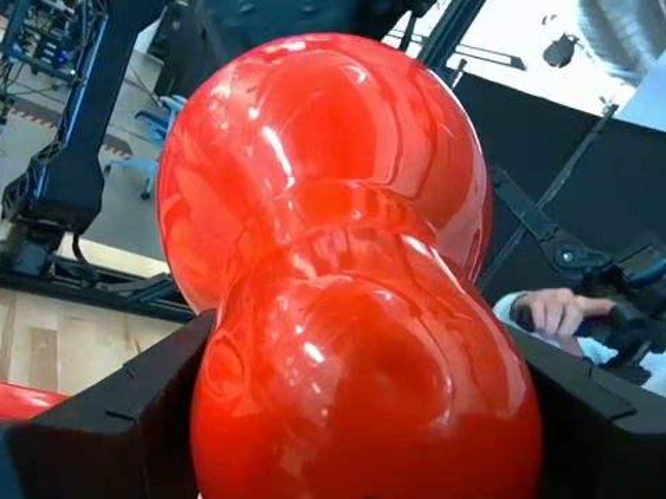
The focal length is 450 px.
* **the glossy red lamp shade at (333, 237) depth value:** 8.3 cm
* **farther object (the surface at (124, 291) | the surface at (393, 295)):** the surface at (124, 291)
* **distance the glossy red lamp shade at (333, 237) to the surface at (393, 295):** 1.9 cm
